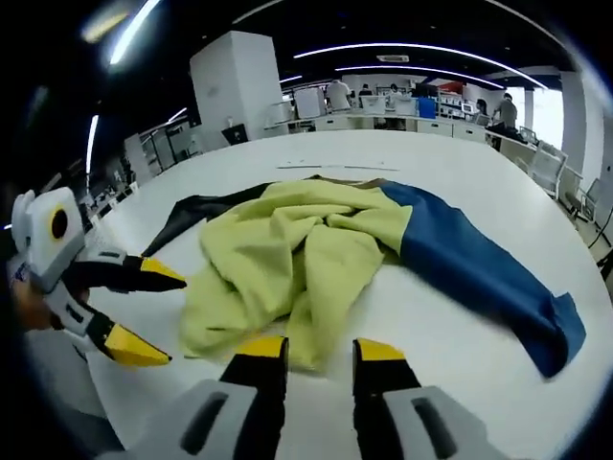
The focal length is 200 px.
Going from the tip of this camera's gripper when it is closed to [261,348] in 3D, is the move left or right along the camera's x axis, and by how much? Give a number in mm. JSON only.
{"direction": "left", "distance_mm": 40}

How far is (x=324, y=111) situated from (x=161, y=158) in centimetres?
543.7

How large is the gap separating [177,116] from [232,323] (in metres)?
6.95

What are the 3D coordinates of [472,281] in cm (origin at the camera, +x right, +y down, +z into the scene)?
(13.2, 3.1, 13.2)

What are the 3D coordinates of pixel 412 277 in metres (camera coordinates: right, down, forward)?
(0.086, 0.029, 0.166)

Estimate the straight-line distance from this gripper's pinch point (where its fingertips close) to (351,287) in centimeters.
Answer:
3.2

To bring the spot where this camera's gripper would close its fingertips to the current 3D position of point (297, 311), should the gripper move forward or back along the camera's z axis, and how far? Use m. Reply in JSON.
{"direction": "forward", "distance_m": 0.021}

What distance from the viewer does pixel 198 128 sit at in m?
2.60

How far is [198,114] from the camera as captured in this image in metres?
2.42

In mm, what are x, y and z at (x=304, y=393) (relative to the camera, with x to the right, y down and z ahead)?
(-8, 95, 104)

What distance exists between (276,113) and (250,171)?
7.632 feet

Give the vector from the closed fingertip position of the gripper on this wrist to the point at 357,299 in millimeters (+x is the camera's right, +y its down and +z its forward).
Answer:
(22, -11, 30)

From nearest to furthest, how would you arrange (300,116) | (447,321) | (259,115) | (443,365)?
(443,365)
(447,321)
(300,116)
(259,115)

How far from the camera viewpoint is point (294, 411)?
9.4 centimetres

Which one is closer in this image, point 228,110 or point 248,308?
point 248,308

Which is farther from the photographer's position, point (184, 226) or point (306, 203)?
point (184, 226)

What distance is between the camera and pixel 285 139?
2.946 ft

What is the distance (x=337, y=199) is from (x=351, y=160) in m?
0.25

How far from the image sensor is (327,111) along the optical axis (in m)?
2.28

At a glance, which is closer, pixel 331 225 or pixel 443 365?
pixel 443 365

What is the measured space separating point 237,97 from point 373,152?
8.941 ft

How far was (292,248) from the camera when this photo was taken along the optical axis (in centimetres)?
16.1

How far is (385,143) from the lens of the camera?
58.2cm

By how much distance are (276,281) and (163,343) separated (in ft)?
0.45

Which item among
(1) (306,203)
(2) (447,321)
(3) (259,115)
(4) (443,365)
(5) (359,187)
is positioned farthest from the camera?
(3) (259,115)

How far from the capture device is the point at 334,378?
0.359ft

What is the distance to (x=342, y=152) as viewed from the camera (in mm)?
521
